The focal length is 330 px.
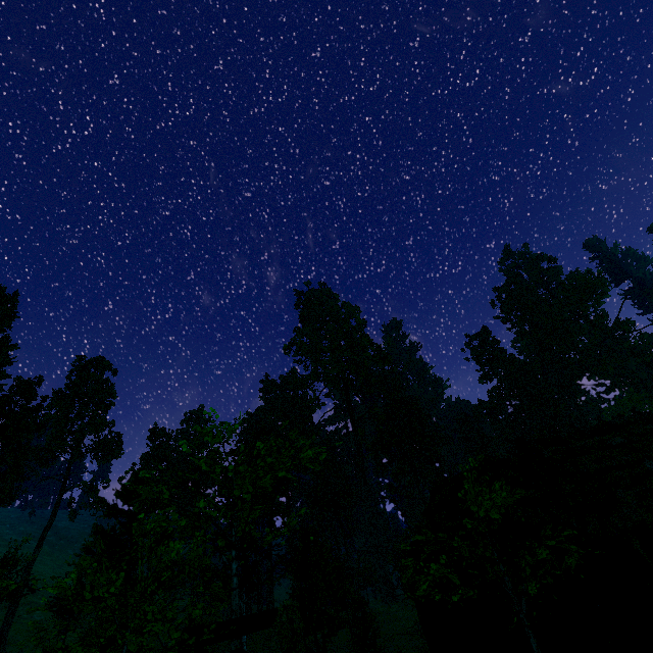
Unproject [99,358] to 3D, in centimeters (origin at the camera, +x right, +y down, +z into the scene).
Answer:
(-3144, 445, 4522)

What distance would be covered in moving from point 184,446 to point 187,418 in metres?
44.7

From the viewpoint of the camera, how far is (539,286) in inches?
2913

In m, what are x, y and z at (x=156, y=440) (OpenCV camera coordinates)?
(-25.15, 16.84, 48.34)

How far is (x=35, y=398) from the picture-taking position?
37844 millimetres

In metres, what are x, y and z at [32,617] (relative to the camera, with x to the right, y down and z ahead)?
(-36.34, 35.97, 40.31)

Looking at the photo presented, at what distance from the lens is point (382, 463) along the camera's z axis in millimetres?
50719

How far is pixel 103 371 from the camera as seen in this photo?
46375 mm

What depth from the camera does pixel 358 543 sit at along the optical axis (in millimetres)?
75688

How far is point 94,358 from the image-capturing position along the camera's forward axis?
4628cm

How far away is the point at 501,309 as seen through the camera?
6262 centimetres

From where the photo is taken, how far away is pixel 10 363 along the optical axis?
35281mm

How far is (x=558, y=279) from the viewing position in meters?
68.2

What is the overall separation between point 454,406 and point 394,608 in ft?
167

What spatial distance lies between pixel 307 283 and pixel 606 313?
58.3 meters

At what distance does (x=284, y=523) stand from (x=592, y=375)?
60.4 m
